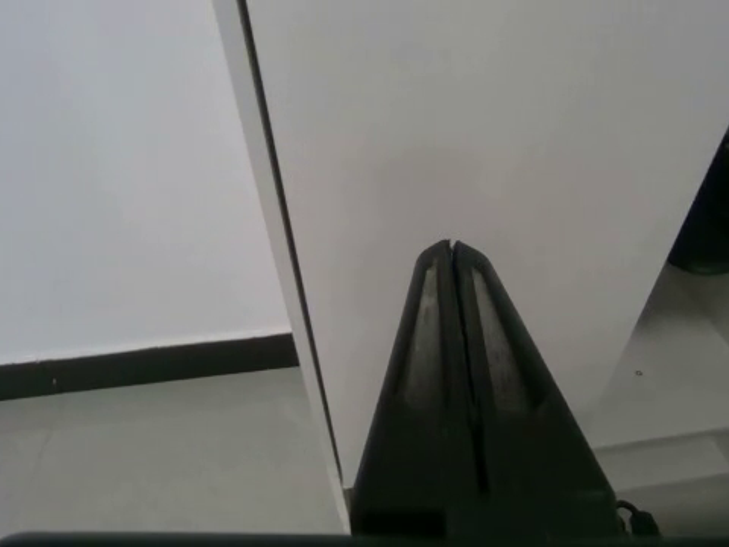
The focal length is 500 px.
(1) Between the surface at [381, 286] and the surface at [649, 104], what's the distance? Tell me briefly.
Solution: My estimate is 6.2 inches.
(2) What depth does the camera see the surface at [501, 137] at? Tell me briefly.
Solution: Somewhere near 8.8 inches.
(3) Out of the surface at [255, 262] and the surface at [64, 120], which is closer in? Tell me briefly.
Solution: Should be the surface at [64, 120].
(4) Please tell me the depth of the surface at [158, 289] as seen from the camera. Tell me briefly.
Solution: Close to 25.1 inches.
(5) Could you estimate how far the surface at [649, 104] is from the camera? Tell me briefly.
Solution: I'd estimate 8.7 inches.
